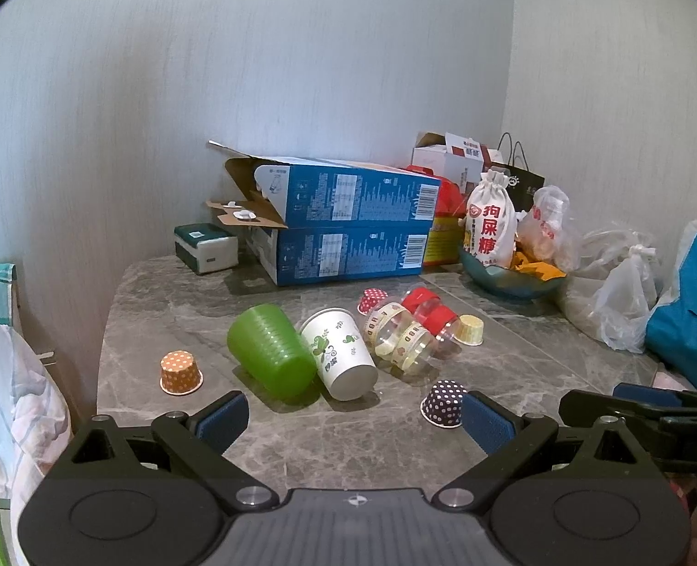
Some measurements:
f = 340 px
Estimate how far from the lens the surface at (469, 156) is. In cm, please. 83.4 centimetres
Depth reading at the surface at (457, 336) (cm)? 46.2 centimetres
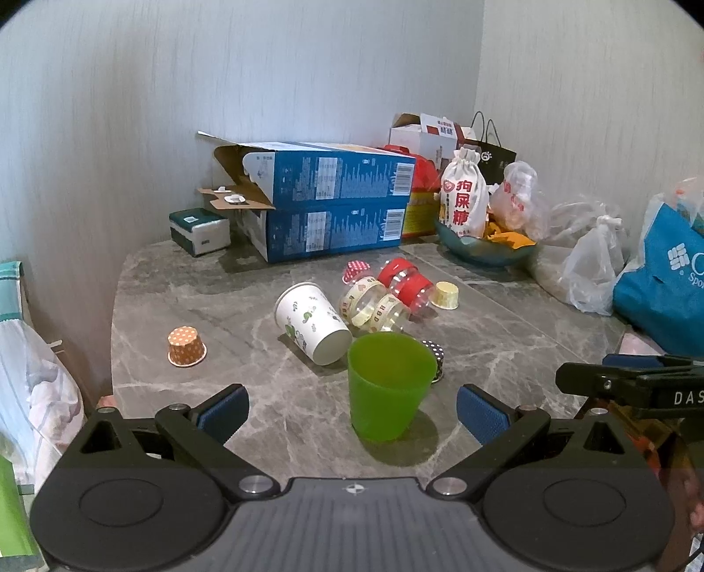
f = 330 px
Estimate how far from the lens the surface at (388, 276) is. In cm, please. 45.2 centimetres
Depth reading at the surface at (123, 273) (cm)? 50.4 centimetres
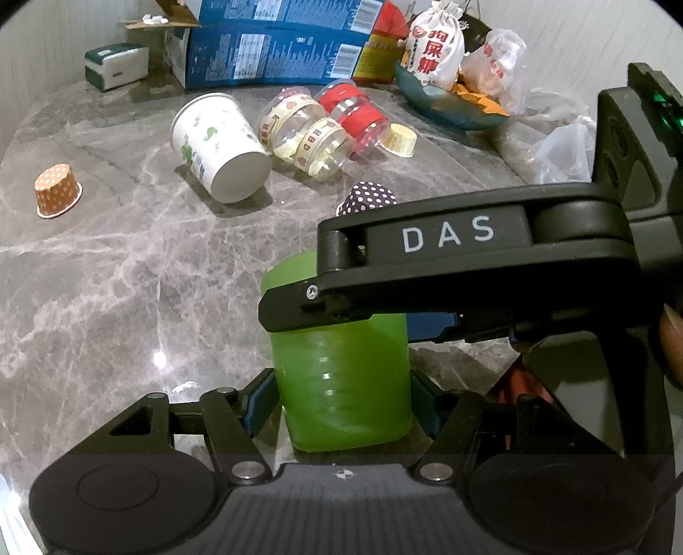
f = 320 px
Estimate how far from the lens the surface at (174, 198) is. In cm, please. 21.9 centimetres
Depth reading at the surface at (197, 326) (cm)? 17.0 centimetres
